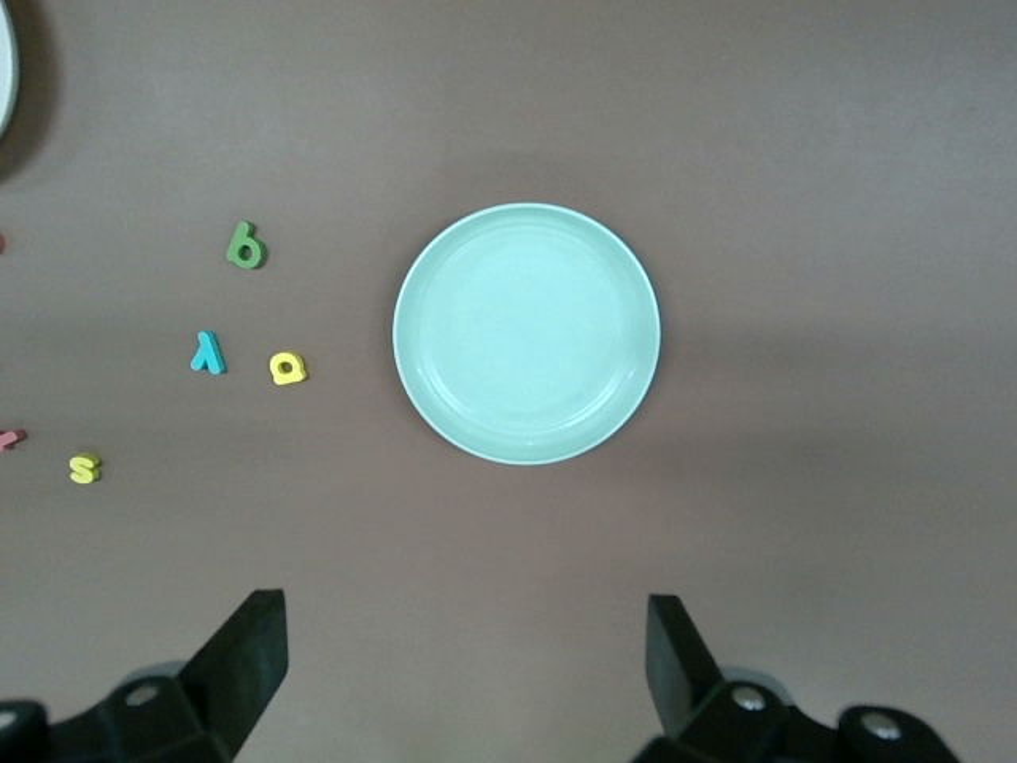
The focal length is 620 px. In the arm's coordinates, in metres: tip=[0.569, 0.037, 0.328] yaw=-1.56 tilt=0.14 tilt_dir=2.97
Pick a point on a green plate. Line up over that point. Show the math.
Green plate: pixel (526, 334)
Spot straight below the gripper: (504, 356)
Gap right in the image: about 0.016 m
Gap up in the image: about 0.017 m
Image right, in the arm's axes = (cos(yaw), sin(yaw)) = (cos(-1.56), sin(-1.56)) = (0.011, -1.000)
Image up, in the arm's axes = (-sin(yaw), cos(yaw)) = (1.000, 0.011)
Move = gap right * image right + gap up * image up = 0.016 * (0.011, -1.000) + 0.017 * (1.000, 0.011) = (0.017, -0.016) m
Target = tip + move = (0.569, 0.037) + (0.017, -0.016) = (0.586, 0.021) m
Distance to move = sqrt(0.017^2 + (-0.016)^2) = 0.023 m
Lined up before moving (within 0.02 m)? 0.023 >= 0.02, so no
